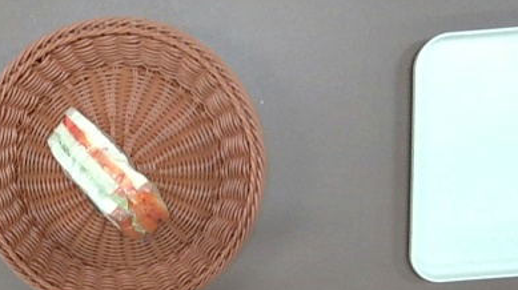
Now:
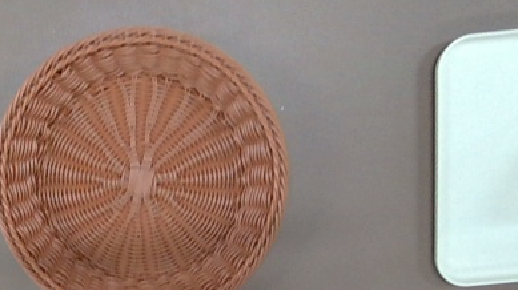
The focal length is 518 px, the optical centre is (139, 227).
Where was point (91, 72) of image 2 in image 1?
[71, 61]
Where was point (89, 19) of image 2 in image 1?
[71, 8]
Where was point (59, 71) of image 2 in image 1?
[38, 59]
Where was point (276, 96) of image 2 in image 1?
[256, 89]
